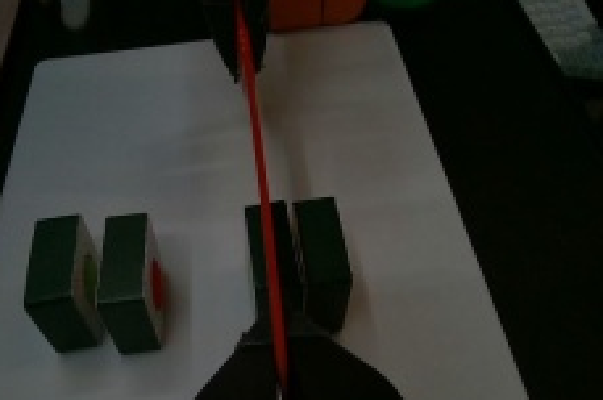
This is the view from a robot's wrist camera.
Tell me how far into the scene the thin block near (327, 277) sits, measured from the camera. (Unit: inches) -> About 6 inches
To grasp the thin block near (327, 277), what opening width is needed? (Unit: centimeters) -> About 2 centimeters
